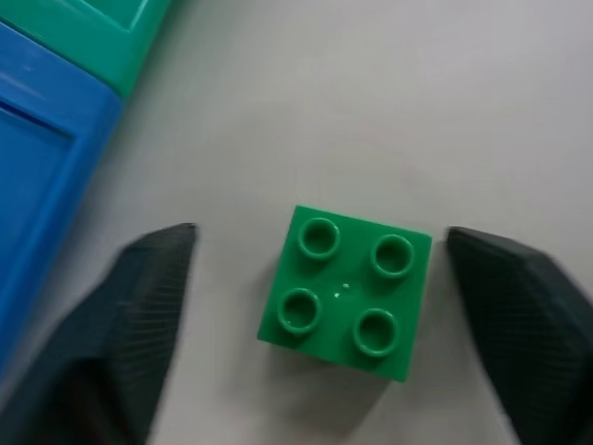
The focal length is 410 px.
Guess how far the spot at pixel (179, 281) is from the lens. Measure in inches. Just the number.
3
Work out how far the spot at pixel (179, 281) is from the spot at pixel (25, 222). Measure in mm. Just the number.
39
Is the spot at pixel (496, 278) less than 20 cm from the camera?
yes
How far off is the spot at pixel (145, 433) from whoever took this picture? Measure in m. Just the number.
0.07
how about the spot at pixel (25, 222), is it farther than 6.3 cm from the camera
yes
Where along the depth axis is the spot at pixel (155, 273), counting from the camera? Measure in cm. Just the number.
7
